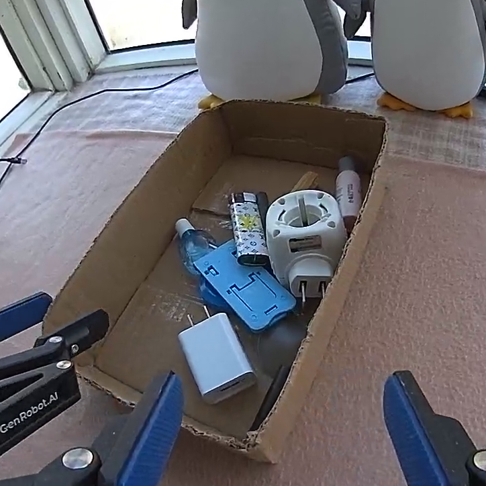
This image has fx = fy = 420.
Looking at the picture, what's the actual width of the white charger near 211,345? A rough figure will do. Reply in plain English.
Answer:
My estimate is 35 mm.
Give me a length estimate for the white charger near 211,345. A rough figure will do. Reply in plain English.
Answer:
I'd put the white charger near 211,345 at 50 mm.
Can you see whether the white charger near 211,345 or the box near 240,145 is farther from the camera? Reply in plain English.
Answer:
The box is the more distant one.
